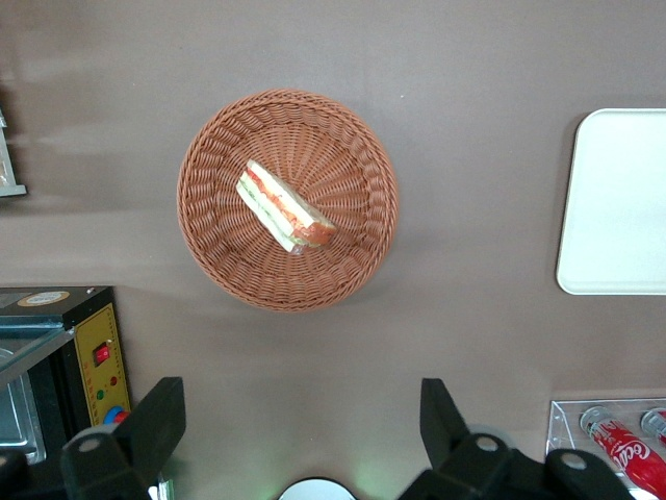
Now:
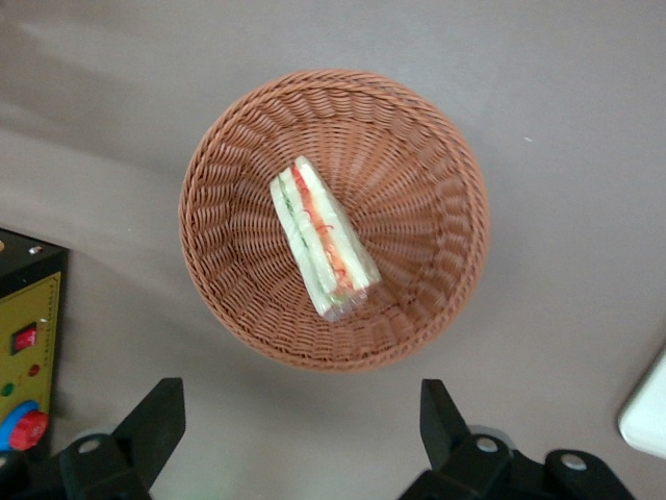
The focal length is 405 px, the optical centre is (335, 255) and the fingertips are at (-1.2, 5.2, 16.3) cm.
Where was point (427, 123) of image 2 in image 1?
[321, 107]
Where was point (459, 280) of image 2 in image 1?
[386, 207]
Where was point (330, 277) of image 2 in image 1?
[288, 226]
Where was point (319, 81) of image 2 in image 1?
[243, 106]
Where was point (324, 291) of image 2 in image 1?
[287, 236]
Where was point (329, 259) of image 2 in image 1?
[285, 215]
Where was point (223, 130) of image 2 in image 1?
[191, 160]
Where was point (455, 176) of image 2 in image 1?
[355, 137]
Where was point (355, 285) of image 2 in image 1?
[305, 225]
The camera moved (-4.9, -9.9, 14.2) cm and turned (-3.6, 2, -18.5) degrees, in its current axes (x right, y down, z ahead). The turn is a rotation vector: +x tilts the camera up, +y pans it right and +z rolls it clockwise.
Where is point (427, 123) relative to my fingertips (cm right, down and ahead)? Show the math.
In image 1: (321, 107)
Lens distortion: small
With the camera's turn undone = (321, 107) rotated by (3.6, -2, 18.5) degrees = (360, 79)
Disparity in x = 360 - 427 = -67 px
Pixels from centre = 360 - 335 = 25 px
Depth = (focal length × move right - pixels from centre × move ahead) / disparity = (405 × (-4.9) - 25 × 14.2) / (-67) = (-1984.5 - 355) / (-67) = -2339.5 / (-67) = 34.9 cm
Right of the camera = (x - centre x) × depth / focal length = (427 - 335) × 34.9 / 405 = 7.9 cm
Down from the camera = (y - centre y) × depth / focal length = (123 - 255) × 34.9 / 405 = -11.4 cm
From the fingertips = (right, down, depth) - fingertips = (7.9, -11.4, 34.9) - (-1.2, 5.2, 16.3) = (9.1, -16.6, 18.6) cm
Would closing now pinch that exact spot? no
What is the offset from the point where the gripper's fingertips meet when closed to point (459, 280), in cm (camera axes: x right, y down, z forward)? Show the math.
In image 1: (386, 207)
Lens distortion: small
With the camera's turn undone = (386, 207) rotated by (3.6, -2, 18.5) degrees = (389, 198)
Disparity in y = 198 - 280 = -82 px
Pixels from centre = 198 - 255 = -57 px
Depth = (focal length × move down - pixels from centre × move ahead) / disparity = (405 × (-9.9) - (-57) × 14.2) / (-82) = (-4009.5 - (-809.4)) / (-82) = -3200.1 / (-82) = 39.0 cm
Right of the camera = (x - centre x) × depth / focal length = (459 - 335) × 39.0 / 405 = 11.9 cm
Down from the camera = (y - centre y) × depth / focal length = (280 - 255) × 39.0 / 405 = 2.4 cm
From the fingertips = (right, down, depth) - fingertips = (11.9, 2.4, 39.0) - (-1.2, 5.2, 16.3) = (13.1, -2.8, 22.7) cm
Would closing now pinch that exact spot? no
